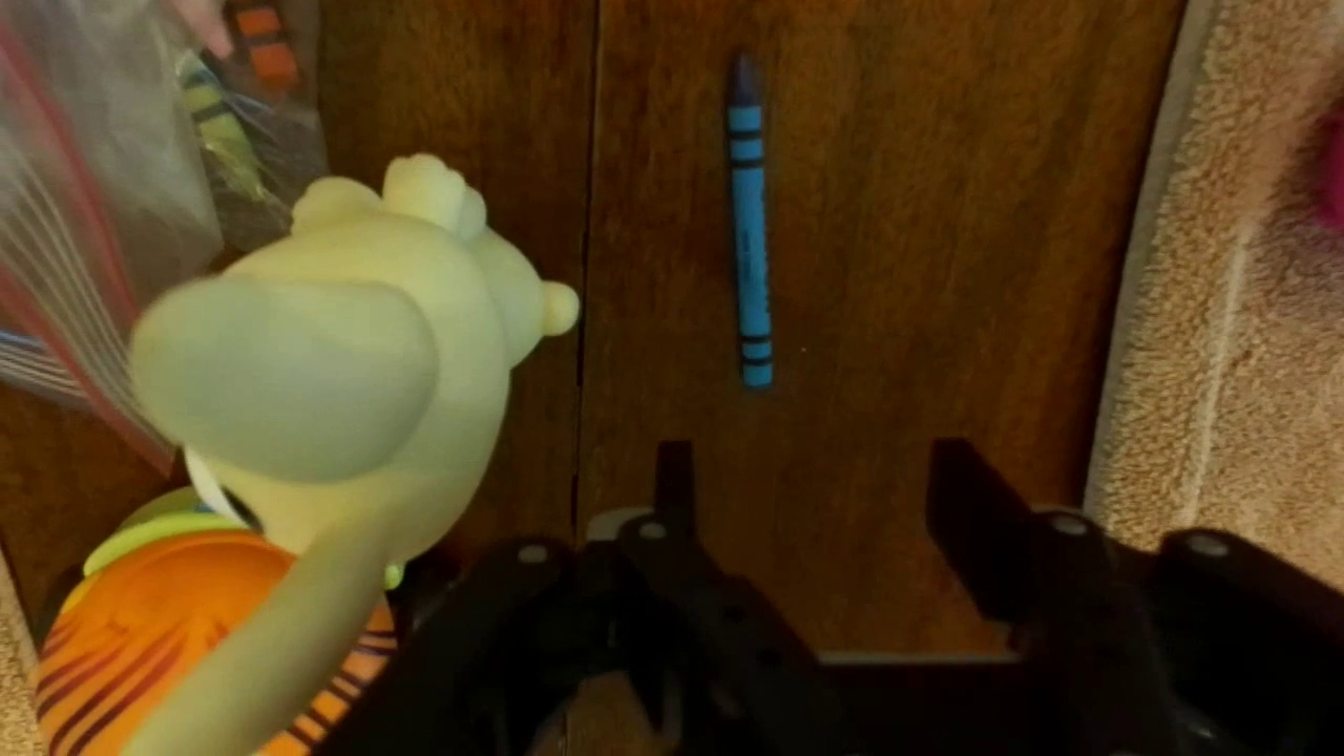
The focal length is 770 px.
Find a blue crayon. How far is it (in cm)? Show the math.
Pixel: (751, 231)
Endpoints: (742, 56), (756, 388)
Apparent size = √((756 − 742)² + (388 − 56)²) = 332 px
Physical size ≈ 8.6 cm
Depth = focal length × physical size ÷ apparent size = 770 × 8.6 ÷ 332 = 19.9 cm
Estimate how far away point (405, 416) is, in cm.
11.3
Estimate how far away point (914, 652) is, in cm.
27.1
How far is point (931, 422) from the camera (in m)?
0.231
